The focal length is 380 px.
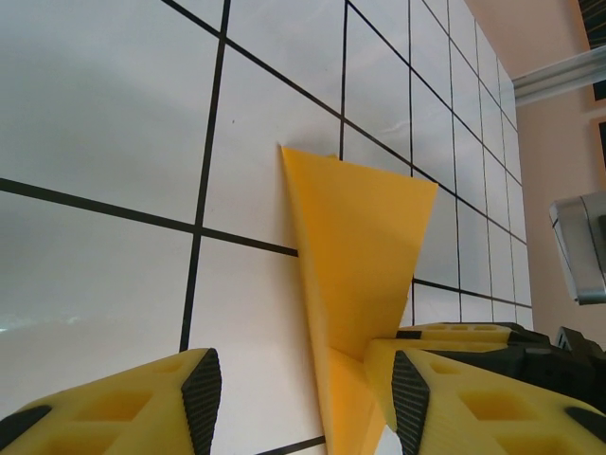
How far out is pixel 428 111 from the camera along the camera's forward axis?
0.371 m

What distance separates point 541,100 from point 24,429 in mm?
856

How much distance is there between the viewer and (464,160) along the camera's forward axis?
43.1 centimetres

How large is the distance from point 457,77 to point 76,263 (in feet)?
1.510

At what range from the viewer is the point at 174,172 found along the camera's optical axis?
0.527 feet

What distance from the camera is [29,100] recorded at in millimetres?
124

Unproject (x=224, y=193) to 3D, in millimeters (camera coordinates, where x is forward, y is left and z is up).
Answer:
(178, 36, 17)

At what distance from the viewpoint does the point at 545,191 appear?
2.145ft

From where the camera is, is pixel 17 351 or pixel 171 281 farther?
pixel 171 281

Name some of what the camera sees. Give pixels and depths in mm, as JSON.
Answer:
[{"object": "paper plane", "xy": [355, 246], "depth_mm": 190}]

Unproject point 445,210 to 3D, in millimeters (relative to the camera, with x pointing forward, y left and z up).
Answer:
(372, -143, 19)

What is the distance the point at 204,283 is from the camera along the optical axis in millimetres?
165

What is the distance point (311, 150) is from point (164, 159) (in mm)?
99

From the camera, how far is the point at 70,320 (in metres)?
0.125

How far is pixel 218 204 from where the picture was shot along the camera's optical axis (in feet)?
0.574

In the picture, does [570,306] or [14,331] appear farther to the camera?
[570,306]

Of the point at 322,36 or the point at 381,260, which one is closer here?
the point at 381,260

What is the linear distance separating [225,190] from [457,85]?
0.380m
